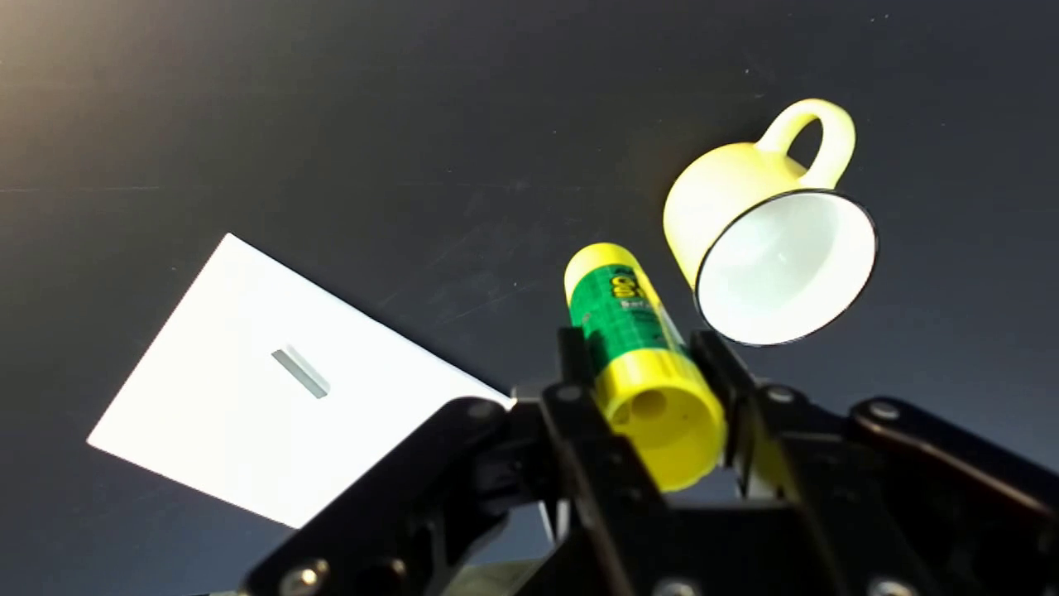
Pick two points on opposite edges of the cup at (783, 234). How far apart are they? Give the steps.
Physical size ≈ 11.3 cm
Edge pixels: (742, 143), (825, 325)
Apparent size = √((825 − 742)² + (325 − 143)²) = 200 px
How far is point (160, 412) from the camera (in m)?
0.437
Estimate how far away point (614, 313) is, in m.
0.175
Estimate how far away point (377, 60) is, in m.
0.324
